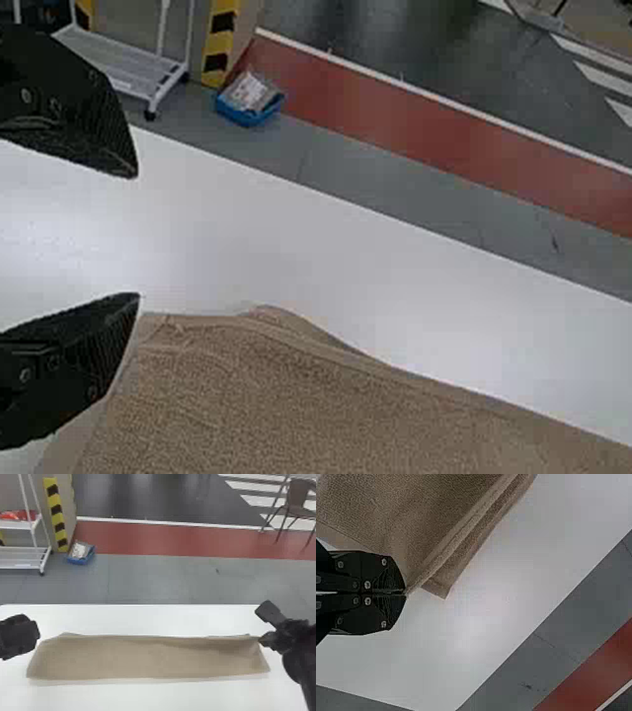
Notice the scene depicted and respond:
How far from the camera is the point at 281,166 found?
1772 mm

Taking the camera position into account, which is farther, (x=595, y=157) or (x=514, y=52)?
(x=514, y=52)

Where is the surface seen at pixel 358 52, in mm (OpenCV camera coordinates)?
(288, -1281, 2975)

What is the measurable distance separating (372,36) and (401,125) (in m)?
1.293

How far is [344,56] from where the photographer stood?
2.857 metres

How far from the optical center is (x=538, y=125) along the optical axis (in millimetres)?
3115

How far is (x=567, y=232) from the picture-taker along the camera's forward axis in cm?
217.7

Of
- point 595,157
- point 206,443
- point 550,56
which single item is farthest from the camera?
point 550,56

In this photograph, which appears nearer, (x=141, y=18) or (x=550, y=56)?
(x=141, y=18)

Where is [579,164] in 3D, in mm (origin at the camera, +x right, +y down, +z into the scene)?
(1692, -465, 2850)

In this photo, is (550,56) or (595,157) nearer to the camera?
(595,157)

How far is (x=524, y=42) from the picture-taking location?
4.813 meters

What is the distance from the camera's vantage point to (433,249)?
1.303ft

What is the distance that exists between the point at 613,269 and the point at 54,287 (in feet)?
7.796

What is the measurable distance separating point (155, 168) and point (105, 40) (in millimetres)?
1909

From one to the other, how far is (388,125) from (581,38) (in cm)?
503.9

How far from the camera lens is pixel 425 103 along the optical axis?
2.727 m

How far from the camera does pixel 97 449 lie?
0.203m

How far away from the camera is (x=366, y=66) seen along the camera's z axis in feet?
9.338

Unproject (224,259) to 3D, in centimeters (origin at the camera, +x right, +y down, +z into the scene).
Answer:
(-6.8, 1.7, 31.0)

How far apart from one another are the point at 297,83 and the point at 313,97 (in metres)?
0.137

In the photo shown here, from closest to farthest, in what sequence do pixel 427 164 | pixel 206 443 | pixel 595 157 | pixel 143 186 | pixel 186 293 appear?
pixel 206 443 < pixel 186 293 < pixel 143 186 < pixel 427 164 < pixel 595 157

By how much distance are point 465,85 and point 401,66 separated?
20.11 inches
